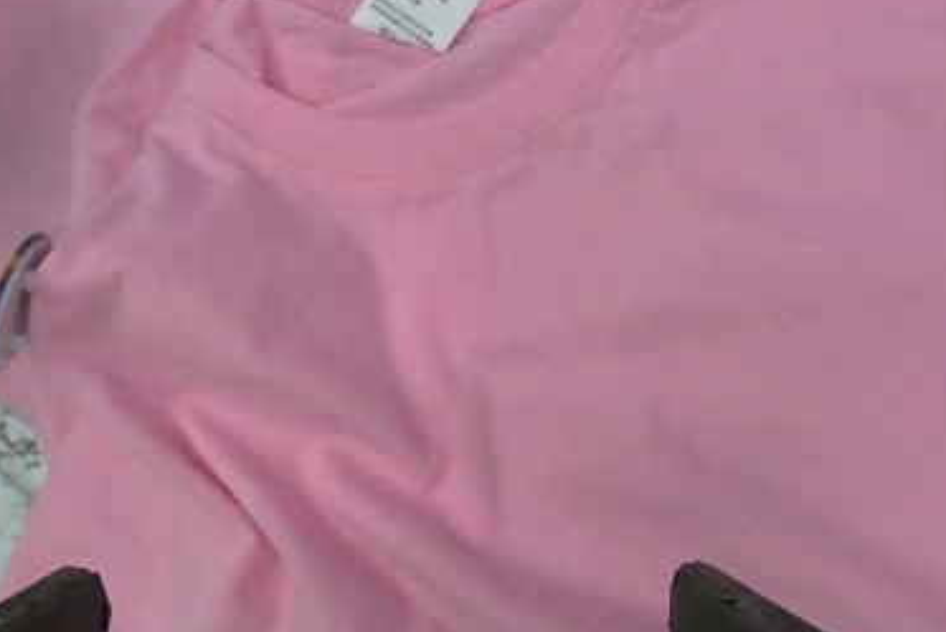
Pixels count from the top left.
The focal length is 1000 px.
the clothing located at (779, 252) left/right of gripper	Right
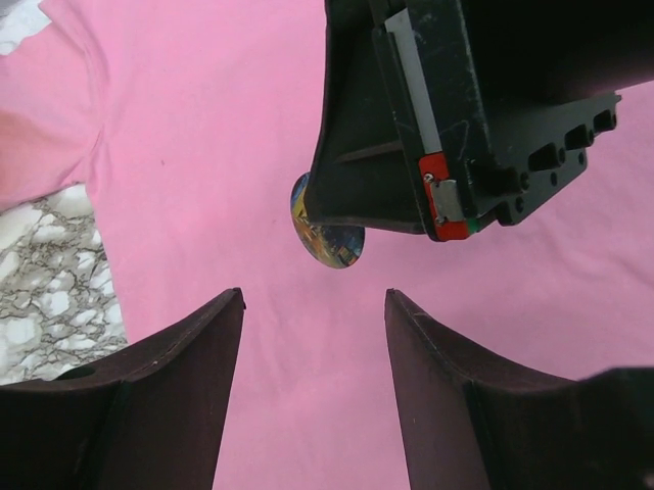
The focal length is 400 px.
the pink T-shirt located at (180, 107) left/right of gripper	Left
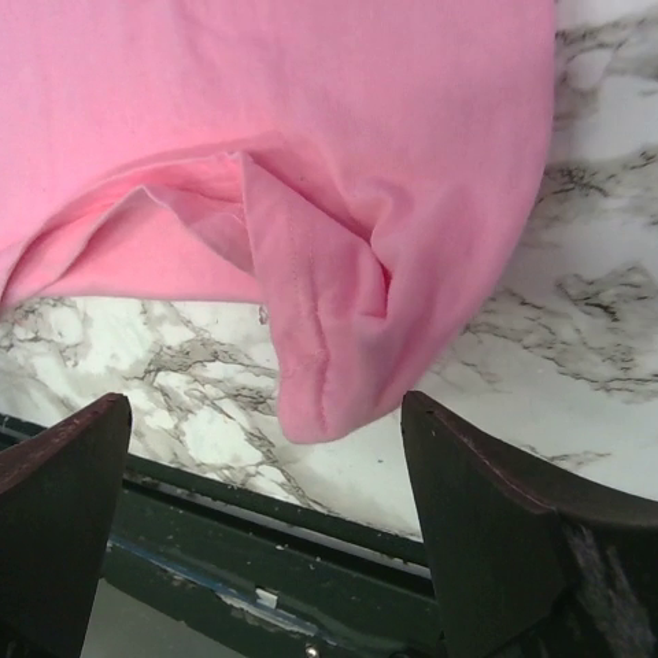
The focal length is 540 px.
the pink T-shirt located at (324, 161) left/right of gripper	Right
